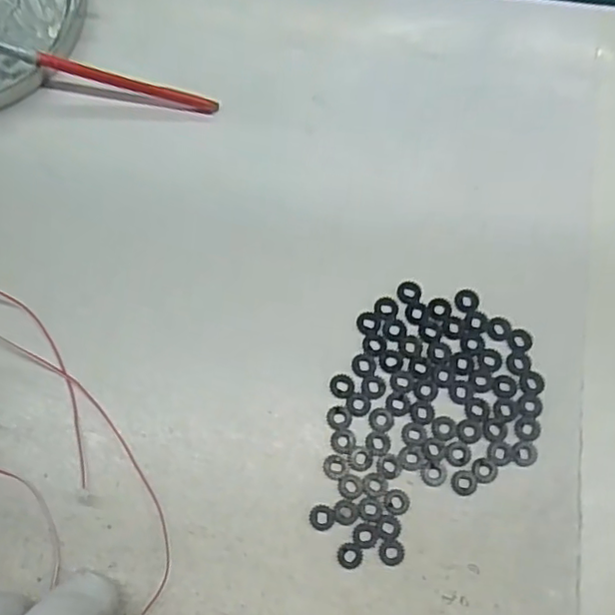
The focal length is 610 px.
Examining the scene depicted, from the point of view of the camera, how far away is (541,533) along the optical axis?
25.3cm

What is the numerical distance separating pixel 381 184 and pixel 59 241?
151 millimetres

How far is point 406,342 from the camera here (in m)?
0.277

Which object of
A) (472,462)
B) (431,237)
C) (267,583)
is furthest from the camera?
(431,237)

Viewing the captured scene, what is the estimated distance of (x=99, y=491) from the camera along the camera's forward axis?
9.26 inches

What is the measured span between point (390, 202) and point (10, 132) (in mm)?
181

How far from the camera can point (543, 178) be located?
31.5 cm

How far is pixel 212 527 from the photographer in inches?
9.36

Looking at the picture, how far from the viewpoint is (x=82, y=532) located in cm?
22.9

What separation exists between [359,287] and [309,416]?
6.4cm

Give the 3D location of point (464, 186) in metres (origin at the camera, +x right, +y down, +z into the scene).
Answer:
(0.070, -0.052, 0.309)

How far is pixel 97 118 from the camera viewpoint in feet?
0.986

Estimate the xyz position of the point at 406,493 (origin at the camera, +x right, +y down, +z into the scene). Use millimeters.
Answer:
(41, 78, 251)

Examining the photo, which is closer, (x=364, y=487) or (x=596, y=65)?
(x=364, y=487)

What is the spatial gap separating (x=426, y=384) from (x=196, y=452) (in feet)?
0.340

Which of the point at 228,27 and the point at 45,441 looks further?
the point at 228,27

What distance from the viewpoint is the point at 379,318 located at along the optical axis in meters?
0.280

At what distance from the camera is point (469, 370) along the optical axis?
10.84 inches

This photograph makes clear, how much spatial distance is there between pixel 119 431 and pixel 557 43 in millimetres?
277

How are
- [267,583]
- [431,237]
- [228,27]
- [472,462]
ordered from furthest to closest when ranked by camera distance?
[228,27] → [431,237] → [472,462] → [267,583]

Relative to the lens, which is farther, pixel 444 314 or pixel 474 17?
pixel 474 17

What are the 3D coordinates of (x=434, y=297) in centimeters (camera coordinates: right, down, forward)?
(5.5, -0.2, 28.6)

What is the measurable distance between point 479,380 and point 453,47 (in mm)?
164
